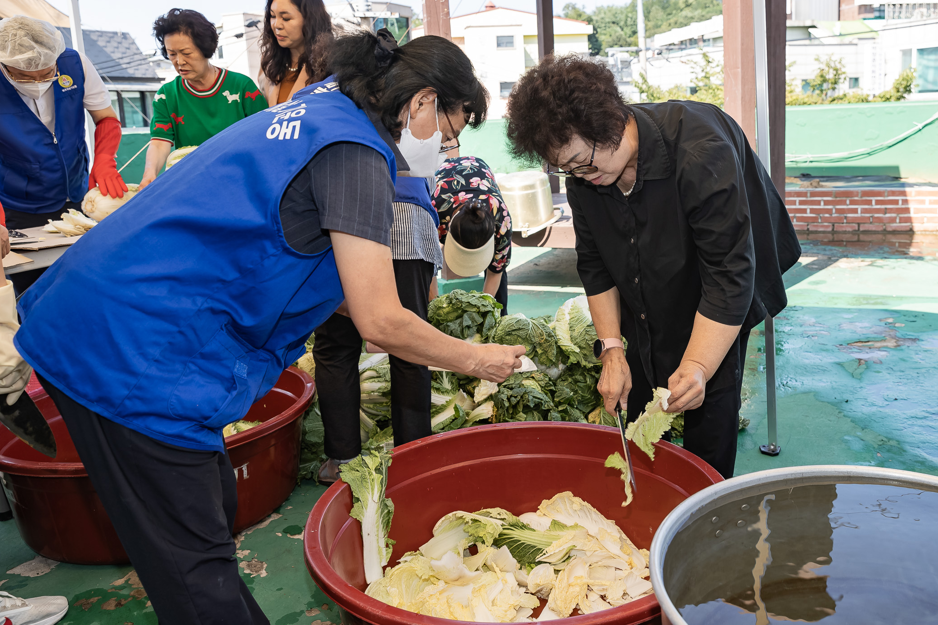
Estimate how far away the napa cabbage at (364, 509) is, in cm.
205.5
